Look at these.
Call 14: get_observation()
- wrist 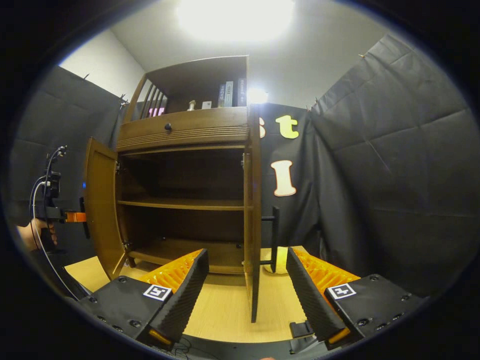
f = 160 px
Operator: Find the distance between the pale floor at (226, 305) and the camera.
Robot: ~38.1 cm
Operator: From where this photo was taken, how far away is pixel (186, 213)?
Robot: ~86.9 cm
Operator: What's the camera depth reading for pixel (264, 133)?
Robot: ~133.7 cm
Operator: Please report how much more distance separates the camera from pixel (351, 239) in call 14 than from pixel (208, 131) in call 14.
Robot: ~22.6 cm
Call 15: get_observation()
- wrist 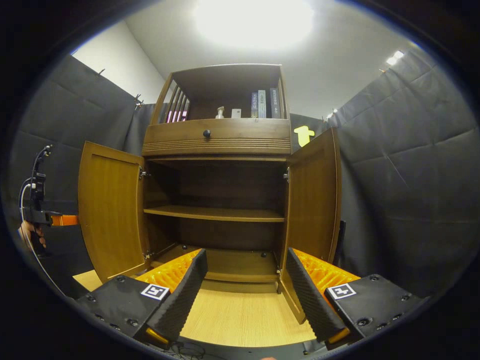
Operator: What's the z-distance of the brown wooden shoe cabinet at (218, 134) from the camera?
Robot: ~52.3 cm
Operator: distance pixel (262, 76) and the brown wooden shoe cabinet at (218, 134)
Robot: ~49.8 cm
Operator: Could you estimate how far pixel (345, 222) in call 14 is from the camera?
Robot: ~83.1 cm
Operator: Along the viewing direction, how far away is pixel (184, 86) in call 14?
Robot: ~80.4 cm
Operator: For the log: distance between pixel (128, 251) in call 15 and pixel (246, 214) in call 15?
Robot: ~47.9 cm
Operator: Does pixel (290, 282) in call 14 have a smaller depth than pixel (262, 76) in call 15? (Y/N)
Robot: Y
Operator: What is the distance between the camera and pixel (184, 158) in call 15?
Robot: ~52.6 cm
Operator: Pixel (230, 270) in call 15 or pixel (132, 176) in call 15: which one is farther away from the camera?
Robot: pixel (230, 270) in call 15
